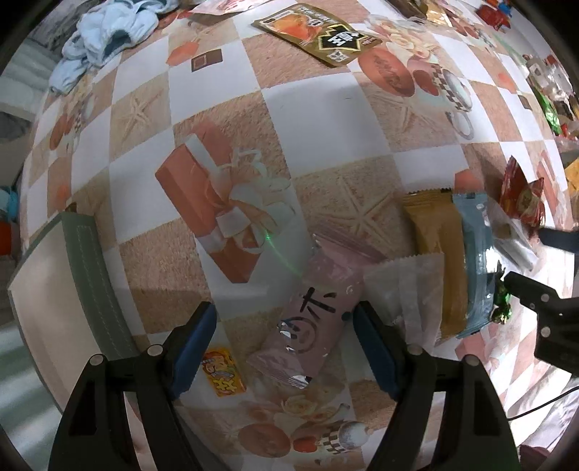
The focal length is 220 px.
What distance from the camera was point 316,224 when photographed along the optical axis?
12.0 centimetres

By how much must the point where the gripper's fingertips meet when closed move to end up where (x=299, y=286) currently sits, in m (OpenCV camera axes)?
(0.008, -0.013, -0.011)

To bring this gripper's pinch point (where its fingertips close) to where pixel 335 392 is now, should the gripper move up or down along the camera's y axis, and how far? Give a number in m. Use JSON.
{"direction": "down", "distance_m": 0.063}

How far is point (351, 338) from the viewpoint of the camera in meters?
0.12

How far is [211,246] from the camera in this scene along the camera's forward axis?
0.405 feet

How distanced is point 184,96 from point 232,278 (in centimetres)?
13.2

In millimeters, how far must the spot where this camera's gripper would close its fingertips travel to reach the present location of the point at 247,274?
29

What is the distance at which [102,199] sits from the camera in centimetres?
12.6

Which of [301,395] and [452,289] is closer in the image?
[452,289]

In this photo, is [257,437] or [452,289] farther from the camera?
[257,437]

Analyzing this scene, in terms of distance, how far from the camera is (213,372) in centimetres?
12.1

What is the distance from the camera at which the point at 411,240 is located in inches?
4.62

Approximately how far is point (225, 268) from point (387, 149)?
12.0 centimetres

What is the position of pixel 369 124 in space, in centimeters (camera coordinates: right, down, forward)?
(5.2, -7.5, 11.5)

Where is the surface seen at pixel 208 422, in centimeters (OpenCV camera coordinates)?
(-6.1, 14.0, 12.9)

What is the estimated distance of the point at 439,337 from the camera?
4.37 inches

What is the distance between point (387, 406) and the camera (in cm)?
12.3

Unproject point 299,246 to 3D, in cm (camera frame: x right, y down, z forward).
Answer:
(0.8, 0.0, 12.1)

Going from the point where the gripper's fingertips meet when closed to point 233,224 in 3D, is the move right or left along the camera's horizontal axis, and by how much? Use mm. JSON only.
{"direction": "left", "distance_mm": 29}

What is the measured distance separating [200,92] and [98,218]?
121 mm

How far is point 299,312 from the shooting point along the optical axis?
11.9 centimetres

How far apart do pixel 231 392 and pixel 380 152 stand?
0.582ft

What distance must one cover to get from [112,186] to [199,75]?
10.4 centimetres

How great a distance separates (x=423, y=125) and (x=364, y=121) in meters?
0.04

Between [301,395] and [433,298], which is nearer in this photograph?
[433,298]
